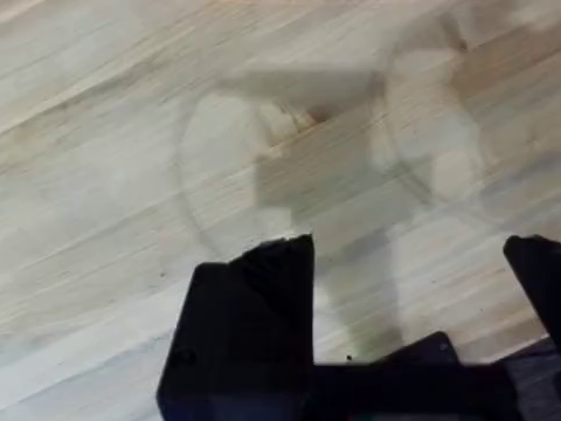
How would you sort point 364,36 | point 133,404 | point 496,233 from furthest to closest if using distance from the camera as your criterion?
point 133,404, point 496,233, point 364,36

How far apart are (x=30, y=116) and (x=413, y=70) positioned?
41.0 centimetres

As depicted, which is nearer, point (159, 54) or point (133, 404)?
point (159, 54)

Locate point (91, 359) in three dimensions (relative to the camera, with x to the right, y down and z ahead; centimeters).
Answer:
(-22.4, 17.8, 52.4)

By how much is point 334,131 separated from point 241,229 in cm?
15.3

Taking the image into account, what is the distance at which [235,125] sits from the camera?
0.469 metres

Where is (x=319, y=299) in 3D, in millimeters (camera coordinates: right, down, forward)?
(47, 106, 503)

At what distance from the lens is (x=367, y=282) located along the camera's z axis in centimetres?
49.8

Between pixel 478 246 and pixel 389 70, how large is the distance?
227 millimetres

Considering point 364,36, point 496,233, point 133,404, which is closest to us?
point 364,36

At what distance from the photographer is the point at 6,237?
0.499 m

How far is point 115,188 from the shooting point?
48.5cm

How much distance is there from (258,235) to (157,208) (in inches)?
4.60

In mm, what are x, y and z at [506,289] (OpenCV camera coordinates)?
(274, 96, 495)

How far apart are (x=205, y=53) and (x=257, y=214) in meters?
0.180

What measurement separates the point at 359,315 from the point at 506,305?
0.181 m

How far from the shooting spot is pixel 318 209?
48.3cm

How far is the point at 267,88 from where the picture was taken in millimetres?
460

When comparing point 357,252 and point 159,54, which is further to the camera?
point 357,252

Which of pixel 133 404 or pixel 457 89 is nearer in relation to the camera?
pixel 457 89

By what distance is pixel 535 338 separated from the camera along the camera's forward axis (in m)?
0.507

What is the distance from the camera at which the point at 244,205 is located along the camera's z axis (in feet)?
1.590

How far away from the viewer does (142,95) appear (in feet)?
1.528
